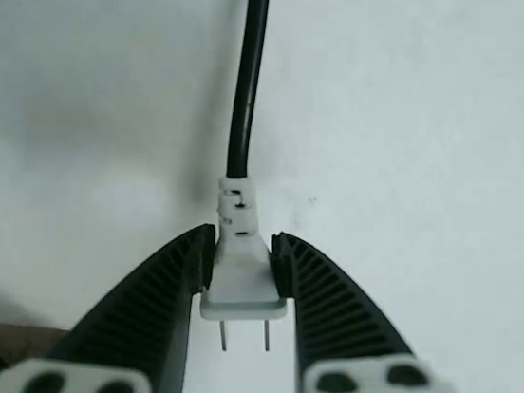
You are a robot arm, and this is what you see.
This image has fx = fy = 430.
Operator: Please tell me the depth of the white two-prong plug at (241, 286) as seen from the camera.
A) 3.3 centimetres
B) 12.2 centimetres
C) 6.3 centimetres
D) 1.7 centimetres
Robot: B)
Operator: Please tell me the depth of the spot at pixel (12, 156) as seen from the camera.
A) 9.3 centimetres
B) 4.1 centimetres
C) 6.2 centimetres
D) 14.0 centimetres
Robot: D)
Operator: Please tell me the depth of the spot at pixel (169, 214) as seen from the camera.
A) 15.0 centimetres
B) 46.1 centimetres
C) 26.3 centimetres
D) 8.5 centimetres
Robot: A)
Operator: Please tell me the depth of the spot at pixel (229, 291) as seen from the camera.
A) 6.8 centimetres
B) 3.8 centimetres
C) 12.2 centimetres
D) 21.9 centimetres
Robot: C)
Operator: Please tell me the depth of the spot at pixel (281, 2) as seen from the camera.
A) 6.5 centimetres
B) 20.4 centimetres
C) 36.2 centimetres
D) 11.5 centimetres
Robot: D)
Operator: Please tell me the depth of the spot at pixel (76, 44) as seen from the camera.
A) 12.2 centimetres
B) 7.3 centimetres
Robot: A)
